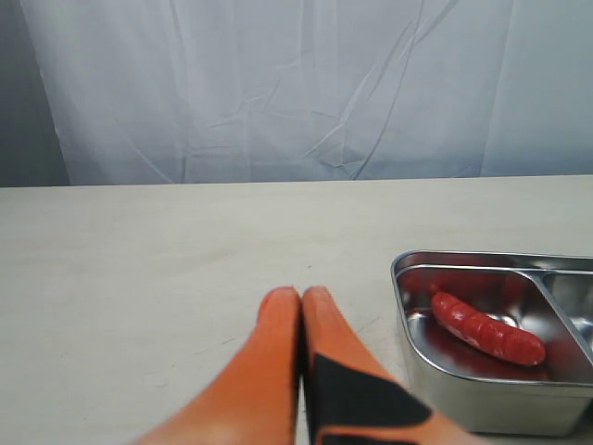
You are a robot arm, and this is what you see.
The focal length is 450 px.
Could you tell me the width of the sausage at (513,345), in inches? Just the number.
1.1
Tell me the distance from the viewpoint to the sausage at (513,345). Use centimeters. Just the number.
37.0
